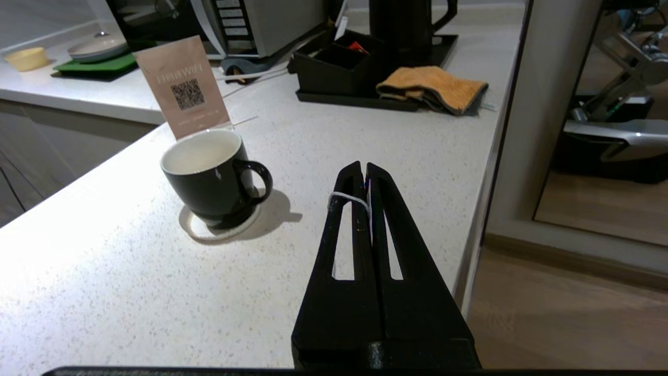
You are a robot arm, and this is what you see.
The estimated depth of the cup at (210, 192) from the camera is 36.6 centimetres.
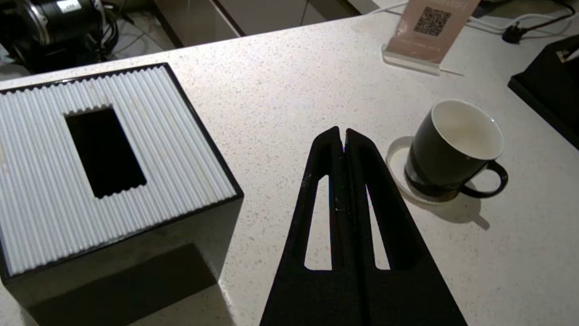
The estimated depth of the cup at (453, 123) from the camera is 49.2 centimetres.
